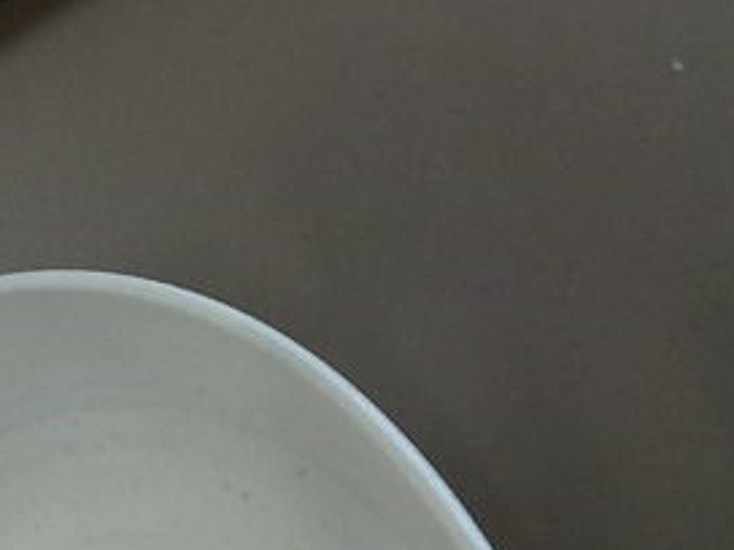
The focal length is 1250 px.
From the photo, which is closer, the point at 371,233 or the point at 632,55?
the point at 632,55

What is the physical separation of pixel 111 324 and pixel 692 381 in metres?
0.10

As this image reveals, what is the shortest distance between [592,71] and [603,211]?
0.089 ft

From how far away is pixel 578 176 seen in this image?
22.3 centimetres

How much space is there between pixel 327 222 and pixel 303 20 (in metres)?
0.05

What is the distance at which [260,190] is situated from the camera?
0.869ft

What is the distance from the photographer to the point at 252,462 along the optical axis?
0.22 meters

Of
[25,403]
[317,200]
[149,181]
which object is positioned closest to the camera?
[25,403]

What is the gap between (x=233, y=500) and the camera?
0.737 feet

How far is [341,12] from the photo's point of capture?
10.38 inches

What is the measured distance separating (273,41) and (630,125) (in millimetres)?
88

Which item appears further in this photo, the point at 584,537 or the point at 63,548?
the point at 63,548

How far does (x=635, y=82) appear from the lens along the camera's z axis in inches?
8.70

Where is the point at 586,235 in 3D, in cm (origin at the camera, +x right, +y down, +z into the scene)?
(3.9, -0.7, 22.0)

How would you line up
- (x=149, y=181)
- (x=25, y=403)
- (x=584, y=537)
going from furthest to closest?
(x=149, y=181) → (x=25, y=403) → (x=584, y=537)

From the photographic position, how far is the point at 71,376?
0.755 ft

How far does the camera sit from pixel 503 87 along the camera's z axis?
0.24m

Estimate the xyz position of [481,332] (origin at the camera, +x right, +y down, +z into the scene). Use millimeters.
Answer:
(21, 11, 227)

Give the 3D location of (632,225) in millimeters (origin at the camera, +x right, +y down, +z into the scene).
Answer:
(46, -9, 215)

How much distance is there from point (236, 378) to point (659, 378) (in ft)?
0.24

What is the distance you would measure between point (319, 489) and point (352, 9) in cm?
10.3

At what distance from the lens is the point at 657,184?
0.702ft
